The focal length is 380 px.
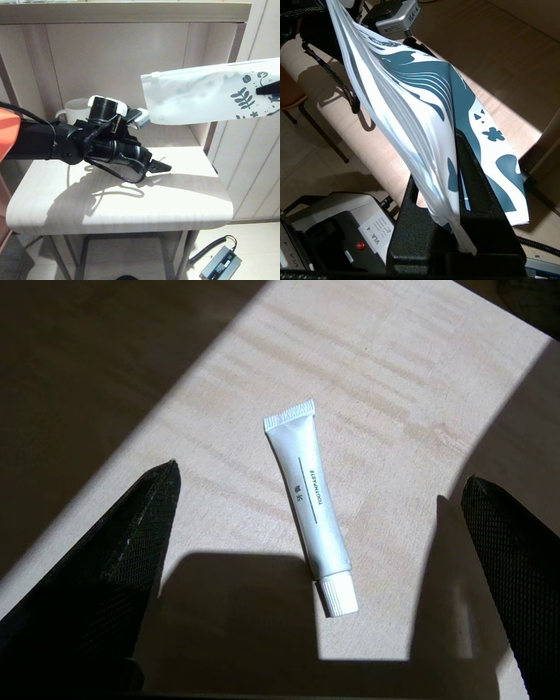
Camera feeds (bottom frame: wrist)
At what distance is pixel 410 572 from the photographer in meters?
0.135

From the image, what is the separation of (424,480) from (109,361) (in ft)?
0.420

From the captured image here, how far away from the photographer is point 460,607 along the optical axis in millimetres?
133

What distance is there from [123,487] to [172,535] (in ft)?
0.077

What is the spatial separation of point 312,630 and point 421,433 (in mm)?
90

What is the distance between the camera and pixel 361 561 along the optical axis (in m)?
0.133

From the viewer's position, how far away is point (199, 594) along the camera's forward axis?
0.121 metres

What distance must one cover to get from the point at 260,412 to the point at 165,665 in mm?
92

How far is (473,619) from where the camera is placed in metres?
0.133

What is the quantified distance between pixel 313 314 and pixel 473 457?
0.303 feet

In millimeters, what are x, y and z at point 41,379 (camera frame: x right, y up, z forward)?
(-85, 39, 136)

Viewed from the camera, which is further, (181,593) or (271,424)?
(271,424)

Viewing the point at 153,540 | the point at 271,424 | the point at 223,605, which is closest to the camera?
the point at 153,540

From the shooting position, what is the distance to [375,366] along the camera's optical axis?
162mm

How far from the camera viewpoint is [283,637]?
121mm

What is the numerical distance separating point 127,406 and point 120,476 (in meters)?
0.027

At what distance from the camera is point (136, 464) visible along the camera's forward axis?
131 mm

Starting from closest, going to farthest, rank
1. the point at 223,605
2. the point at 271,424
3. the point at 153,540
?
the point at 153,540 < the point at 223,605 < the point at 271,424

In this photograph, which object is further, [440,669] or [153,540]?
[440,669]

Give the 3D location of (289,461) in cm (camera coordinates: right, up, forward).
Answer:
(0.3, 1.0, 13.3)

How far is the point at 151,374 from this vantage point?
0.471 feet

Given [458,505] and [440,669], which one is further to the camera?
[458,505]

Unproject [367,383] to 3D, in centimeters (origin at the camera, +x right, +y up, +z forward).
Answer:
(3.7, 4.4, 15.9)
